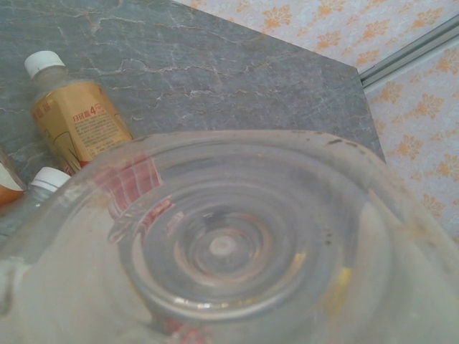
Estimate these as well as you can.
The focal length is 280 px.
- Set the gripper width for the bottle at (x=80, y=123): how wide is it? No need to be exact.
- Approximately 6 cm.
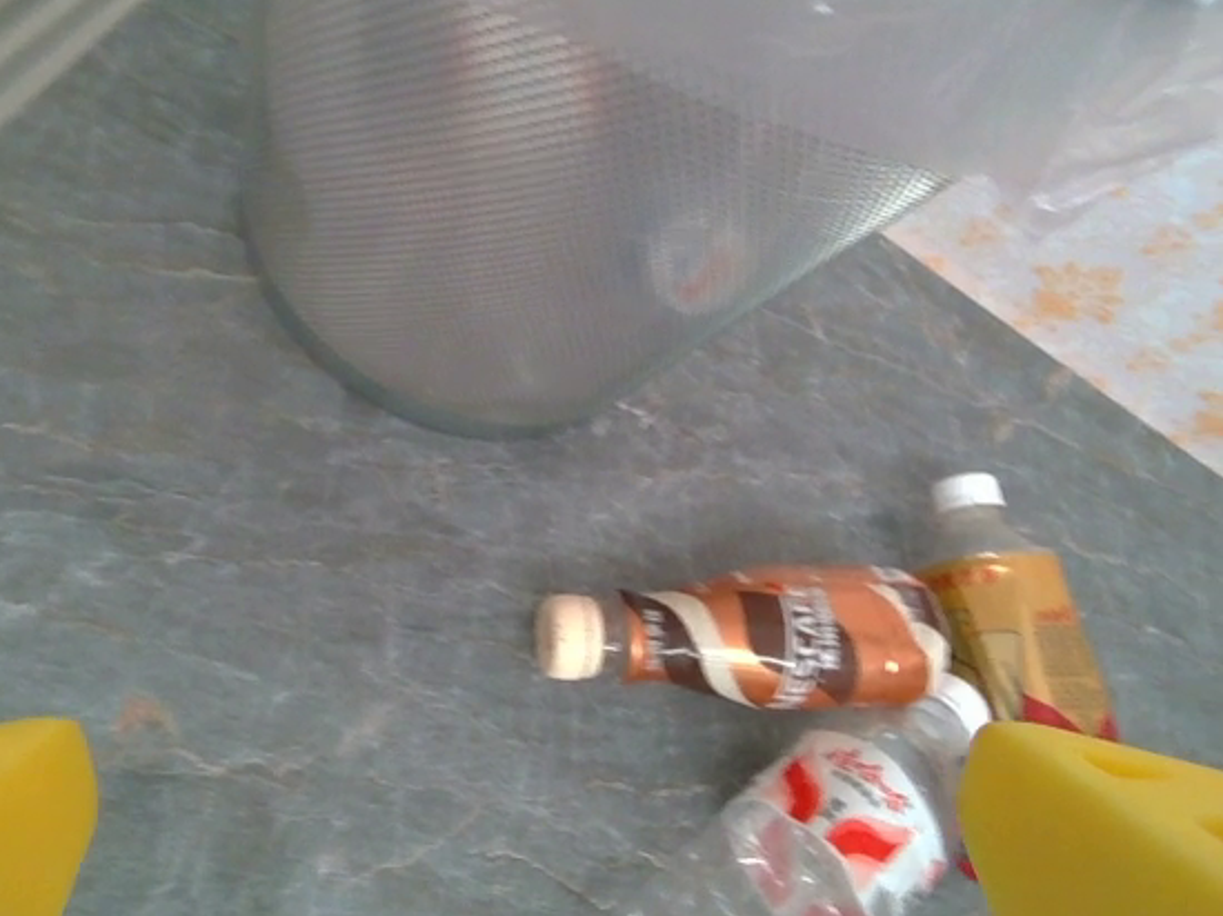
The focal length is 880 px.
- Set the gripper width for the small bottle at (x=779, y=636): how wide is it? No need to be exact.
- Approximately 5 cm.
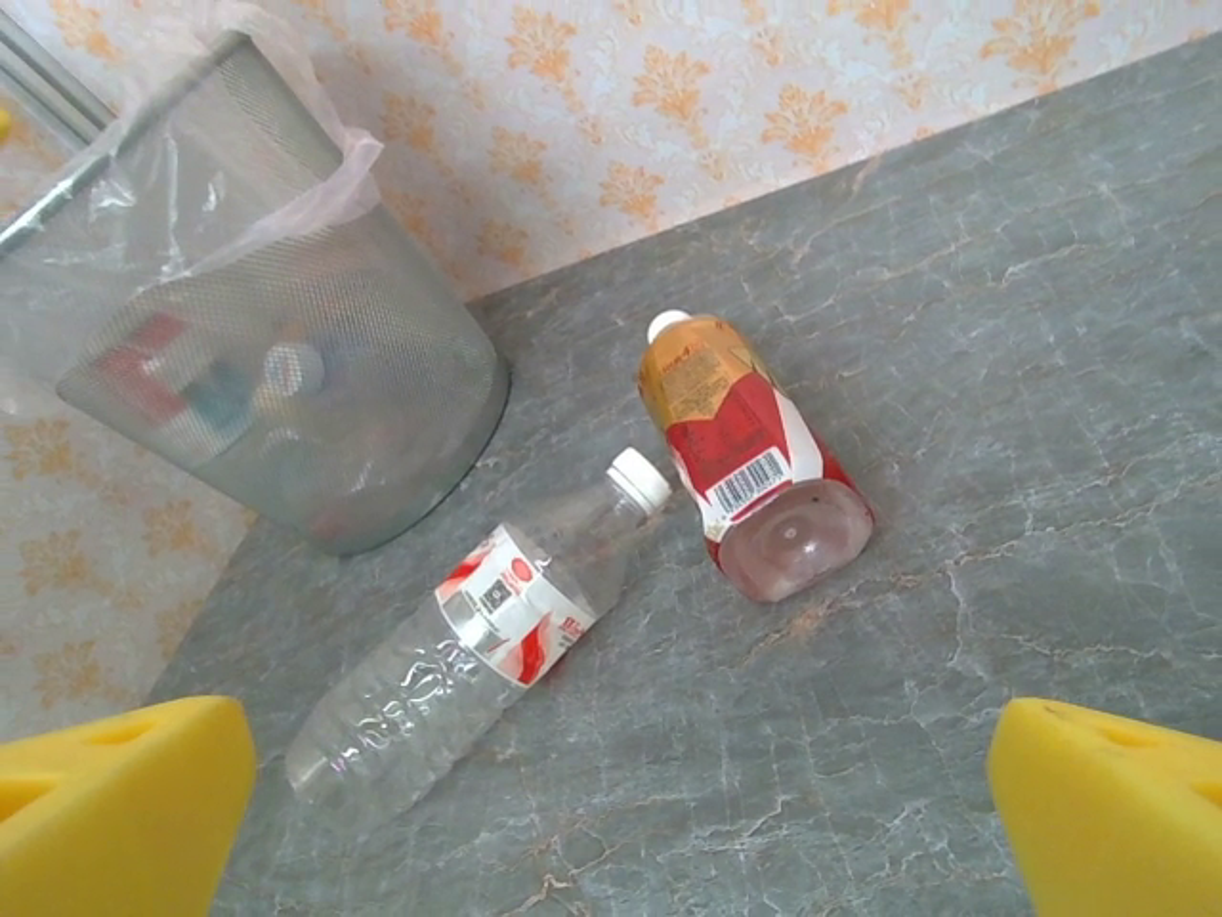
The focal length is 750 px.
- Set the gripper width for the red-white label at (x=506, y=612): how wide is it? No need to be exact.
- Approximately 6 cm.
